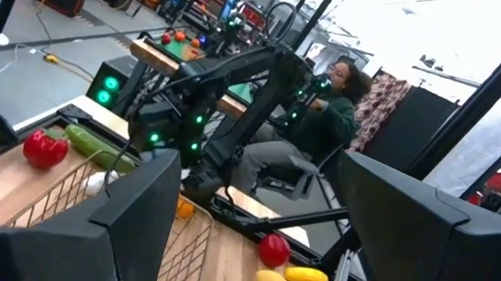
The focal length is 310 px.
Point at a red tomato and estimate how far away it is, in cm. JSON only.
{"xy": [47, 146], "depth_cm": 53.3}
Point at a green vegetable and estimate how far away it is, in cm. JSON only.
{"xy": [88, 144], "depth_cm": 63.6}
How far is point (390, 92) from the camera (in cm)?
355.7
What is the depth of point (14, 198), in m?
0.467
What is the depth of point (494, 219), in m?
0.061
